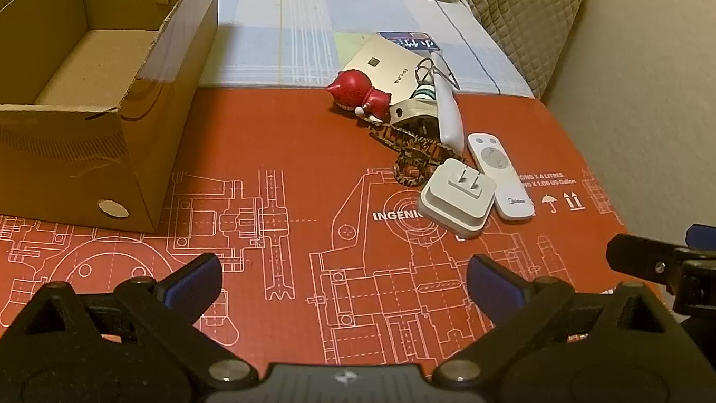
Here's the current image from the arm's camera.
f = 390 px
### Before I do anything, I need to know how wide the red figurine is.
3.6 cm.

### Please tell me the depth of the white Midea remote as seen from the camera.
35.9 cm.

### The red figurine length?
7.0 cm.

### i need the depth for the cardboard box at (61,108)
19.1 cm.

